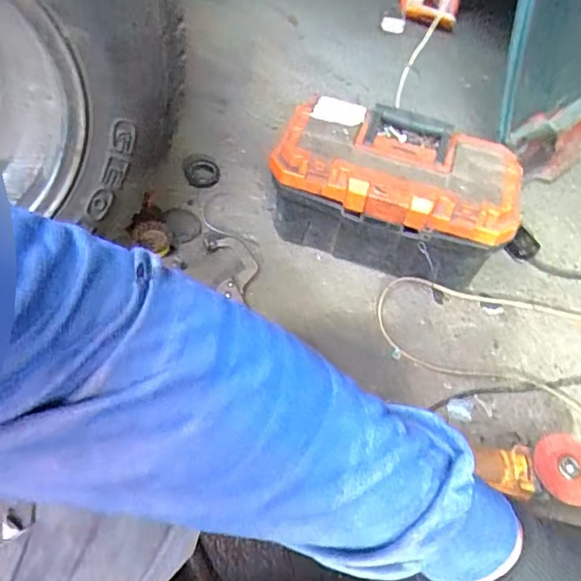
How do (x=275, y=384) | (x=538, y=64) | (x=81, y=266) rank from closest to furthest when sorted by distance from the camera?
(x=81, y=266) < (x=275, y=384) < (x=538, y=64)

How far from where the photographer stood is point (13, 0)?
1.674 feet

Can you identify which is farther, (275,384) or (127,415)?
(275,384)

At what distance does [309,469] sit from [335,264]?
720mm

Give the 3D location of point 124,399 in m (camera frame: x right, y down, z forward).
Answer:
(-0.066, 0.044, 0.209)

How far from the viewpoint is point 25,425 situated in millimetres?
206

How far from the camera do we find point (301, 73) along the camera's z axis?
1.347m

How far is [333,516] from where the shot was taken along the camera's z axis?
9.76 inches

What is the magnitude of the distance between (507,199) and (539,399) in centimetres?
31.6

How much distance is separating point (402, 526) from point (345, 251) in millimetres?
685

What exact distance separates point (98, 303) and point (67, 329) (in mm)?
15

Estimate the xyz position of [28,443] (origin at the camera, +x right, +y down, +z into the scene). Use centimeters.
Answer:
(-10.5, 6.1, 21.0)

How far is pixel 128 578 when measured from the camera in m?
0.301

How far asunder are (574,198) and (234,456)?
1.119 m

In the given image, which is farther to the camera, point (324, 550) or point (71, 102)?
point (71, 102)

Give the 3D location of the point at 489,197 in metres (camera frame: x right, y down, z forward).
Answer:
(0.302, -0.141, 0.794)

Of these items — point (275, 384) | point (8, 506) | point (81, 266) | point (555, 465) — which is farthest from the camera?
point (555, 465)

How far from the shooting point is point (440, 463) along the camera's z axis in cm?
27.0

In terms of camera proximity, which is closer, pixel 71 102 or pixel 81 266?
pixel 81 266

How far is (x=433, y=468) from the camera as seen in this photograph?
26.4cm

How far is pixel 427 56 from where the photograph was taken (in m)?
1.368

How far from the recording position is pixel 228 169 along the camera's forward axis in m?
1.055

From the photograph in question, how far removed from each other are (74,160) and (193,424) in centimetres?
58.3
